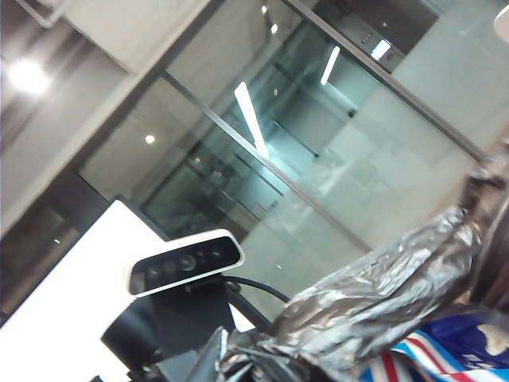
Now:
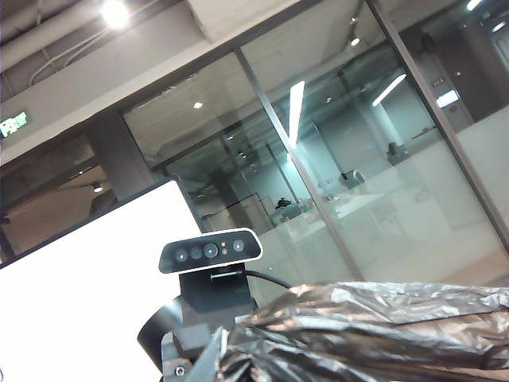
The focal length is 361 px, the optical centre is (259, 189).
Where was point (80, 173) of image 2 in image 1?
[57, 241]
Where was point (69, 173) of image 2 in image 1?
[47, 246]
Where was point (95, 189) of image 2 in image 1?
hidden
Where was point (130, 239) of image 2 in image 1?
[98, 270]
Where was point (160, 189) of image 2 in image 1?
[108, 212]
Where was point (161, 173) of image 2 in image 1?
hidden
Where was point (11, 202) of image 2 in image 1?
[2, 295]
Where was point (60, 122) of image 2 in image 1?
[20, 201]
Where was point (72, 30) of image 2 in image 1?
[0, 111]
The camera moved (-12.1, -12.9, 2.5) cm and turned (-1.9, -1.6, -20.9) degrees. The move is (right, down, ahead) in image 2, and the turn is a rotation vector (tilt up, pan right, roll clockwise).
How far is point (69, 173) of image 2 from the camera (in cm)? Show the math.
In image 1: (47, 246)
Lens distortion: small
Corrected for the turn = (47, 246) rotated by (1.9, 1.6, 20.9) degrees = (56, 157)
Parallax in y = 157 - 173 = -16 px
Pixels from centre = 157 - 189 = -32 px
Depth = (focal length * move down - pixels from centre * move ahead) / parallax = (361 * (-12.9) - (-32) * 2.5) / (-16) = (-4656.9 - (-80)) / (-16) = -4576.9 / (-16) = 286.1 cm
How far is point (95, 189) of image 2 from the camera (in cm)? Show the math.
In image 1: hidden, so can't triangulate
Depth: about 312.6 cm
